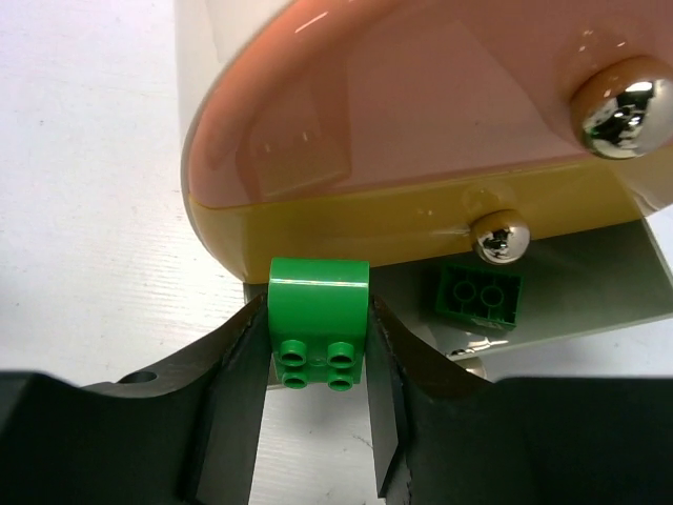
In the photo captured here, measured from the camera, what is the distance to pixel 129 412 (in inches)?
1.76

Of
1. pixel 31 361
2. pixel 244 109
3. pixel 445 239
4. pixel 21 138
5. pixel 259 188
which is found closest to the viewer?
pixel 244 109

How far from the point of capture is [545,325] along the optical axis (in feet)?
0.67

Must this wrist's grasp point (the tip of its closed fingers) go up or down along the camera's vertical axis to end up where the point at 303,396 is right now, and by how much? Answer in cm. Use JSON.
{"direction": "down", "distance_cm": 7.4}

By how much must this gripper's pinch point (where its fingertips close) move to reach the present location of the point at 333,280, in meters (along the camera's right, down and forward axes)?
(0.005, -0.010, -0.018)

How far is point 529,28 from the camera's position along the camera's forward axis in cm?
8.3

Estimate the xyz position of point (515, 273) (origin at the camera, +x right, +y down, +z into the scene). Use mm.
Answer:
(92, 7, 211)

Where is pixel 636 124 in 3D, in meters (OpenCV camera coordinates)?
(0.069, -0.031, 0.094)

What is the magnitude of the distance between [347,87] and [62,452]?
80mm

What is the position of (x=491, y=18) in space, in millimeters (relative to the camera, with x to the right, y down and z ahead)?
(30, -47, 80)

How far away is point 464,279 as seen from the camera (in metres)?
0.21

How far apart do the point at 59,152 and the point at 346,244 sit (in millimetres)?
280

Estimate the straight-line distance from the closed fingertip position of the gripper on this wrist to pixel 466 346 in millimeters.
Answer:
92

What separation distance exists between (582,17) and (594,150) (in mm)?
32

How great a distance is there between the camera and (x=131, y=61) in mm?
349

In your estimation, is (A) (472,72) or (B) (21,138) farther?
(B) (21,138)

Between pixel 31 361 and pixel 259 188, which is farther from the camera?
pixel 31 361

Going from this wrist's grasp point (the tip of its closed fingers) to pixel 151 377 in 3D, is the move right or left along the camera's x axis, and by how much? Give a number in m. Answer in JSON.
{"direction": "left", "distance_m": 0.027}

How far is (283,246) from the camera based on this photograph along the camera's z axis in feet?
0.52

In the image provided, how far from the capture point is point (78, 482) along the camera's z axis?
0.04 metres

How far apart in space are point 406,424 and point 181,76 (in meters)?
0.36

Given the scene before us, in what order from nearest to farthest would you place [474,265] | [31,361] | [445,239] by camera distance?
[445,239] < [474,265] < [31,361]

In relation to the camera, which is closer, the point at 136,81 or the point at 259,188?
the point at 259,188

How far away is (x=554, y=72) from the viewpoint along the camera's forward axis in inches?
3.77

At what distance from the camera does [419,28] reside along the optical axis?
79mm

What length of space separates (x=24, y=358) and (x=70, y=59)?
9.79 inches

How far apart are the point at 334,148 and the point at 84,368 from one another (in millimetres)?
256
